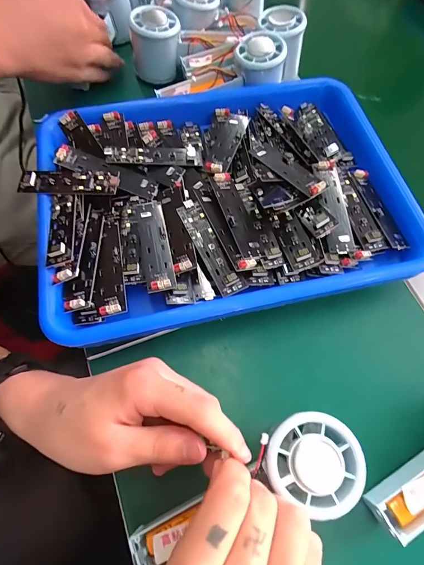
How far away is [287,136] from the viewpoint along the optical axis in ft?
1.161

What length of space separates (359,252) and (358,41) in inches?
40.41

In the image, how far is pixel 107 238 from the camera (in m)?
0.289

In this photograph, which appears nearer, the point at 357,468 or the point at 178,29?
the point at 357,468

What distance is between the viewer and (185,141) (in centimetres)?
36.1

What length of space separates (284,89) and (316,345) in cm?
28.9

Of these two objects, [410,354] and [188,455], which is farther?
[410,354]

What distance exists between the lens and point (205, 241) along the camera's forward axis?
0.280 metres

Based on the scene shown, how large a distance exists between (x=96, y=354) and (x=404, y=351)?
0.877 ft

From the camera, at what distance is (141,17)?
15.52 inches

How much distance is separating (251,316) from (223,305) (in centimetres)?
3.5

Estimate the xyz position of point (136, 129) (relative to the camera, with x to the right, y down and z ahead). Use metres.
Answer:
(-0.080, -0.161, 0.350)

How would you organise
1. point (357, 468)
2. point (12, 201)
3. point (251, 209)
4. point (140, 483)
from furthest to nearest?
1. point (12, 201)
2. point (251, 209)
3. point (140, 483)
4. point (357, 468)

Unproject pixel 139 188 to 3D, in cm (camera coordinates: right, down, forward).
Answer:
(-6.9, -8.9, 31.3)

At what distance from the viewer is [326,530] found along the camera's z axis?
224mm

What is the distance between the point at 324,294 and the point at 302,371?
0.226 ft

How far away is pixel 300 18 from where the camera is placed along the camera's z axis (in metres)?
0.386

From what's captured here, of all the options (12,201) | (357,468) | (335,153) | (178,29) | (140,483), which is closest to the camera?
(357,468)

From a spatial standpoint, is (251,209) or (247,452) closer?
(247,452)

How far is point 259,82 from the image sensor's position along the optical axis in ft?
1.221

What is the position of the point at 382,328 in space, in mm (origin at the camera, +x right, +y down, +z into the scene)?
(152, 42, 283)

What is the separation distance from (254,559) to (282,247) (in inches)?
8.36

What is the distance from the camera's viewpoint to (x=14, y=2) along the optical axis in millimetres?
361
